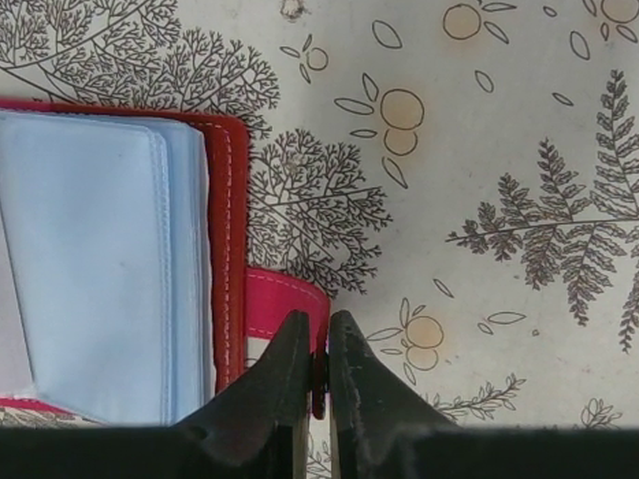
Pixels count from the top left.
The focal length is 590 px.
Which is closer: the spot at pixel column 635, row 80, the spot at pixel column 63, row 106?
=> The spot at pixel column 635, row 80
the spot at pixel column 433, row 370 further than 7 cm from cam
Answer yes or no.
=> Yes
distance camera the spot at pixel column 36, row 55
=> 16.7 cm
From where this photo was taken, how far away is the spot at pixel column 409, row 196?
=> 15.2 cm
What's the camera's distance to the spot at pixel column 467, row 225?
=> 15.1 cm
